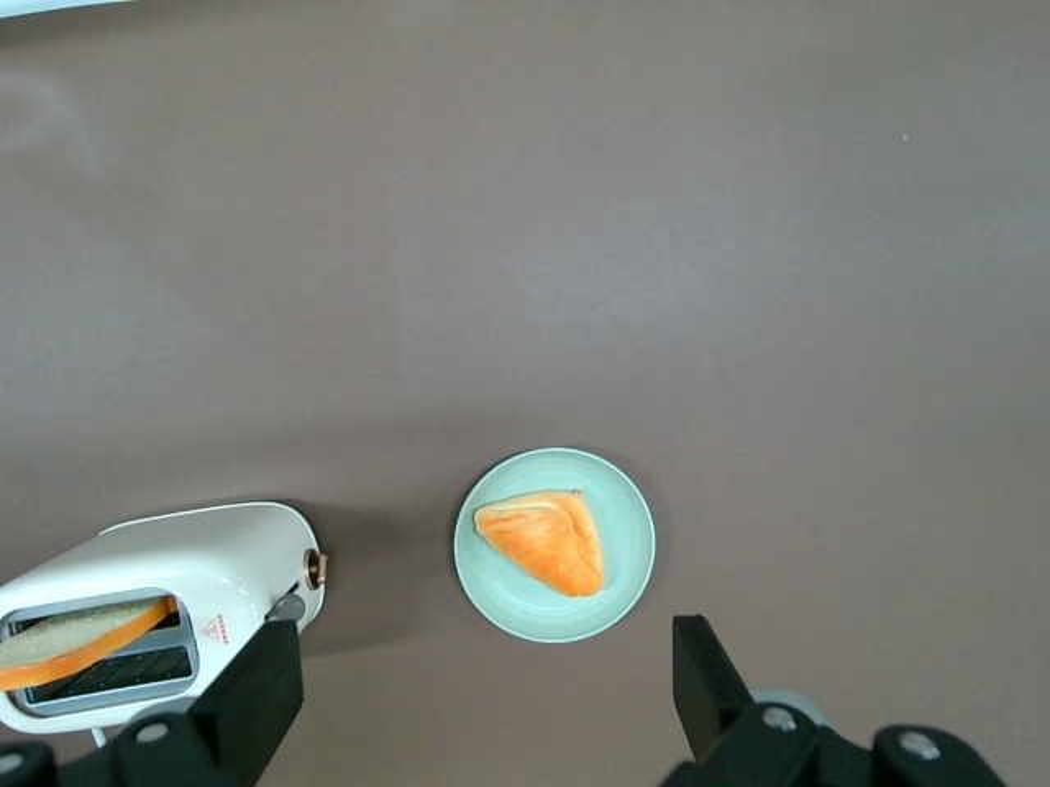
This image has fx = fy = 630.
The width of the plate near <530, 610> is twenty centimetres.
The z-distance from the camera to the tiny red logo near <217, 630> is forty-nine centimetres.
